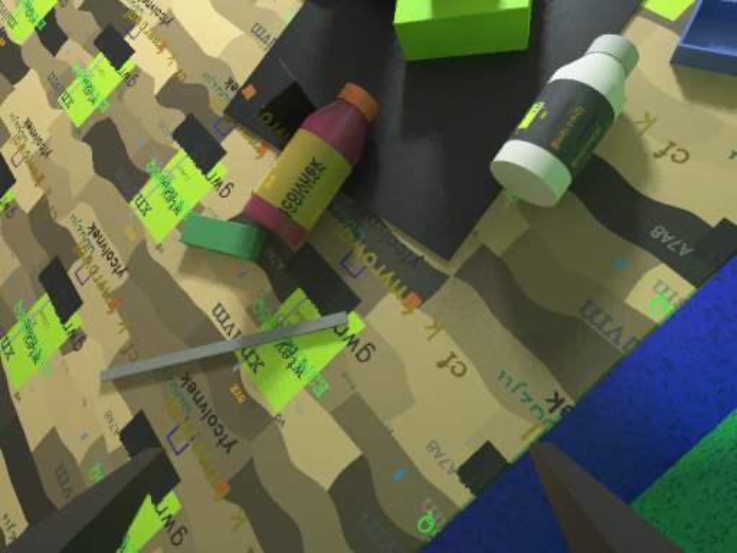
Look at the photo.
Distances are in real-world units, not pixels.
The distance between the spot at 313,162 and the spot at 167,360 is 0.200 m.
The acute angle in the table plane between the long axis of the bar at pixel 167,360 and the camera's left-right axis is 10 degrees.
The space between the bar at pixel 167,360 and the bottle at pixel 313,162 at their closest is 0.055 m.
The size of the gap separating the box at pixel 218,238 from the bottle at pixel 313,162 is 0.005 m.
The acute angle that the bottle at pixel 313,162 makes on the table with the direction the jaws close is 52 degrees.
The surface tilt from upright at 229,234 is 90 degrees.
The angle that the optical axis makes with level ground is 67 degrees.
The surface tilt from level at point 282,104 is 90 degrees.
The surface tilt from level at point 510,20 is 90 degrees.
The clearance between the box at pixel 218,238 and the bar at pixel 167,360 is 0.058 m.
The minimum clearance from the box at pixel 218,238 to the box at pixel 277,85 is 0.070 m.
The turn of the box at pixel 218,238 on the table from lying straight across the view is 18 degrees.
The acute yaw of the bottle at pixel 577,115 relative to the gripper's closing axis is 51 degrees.
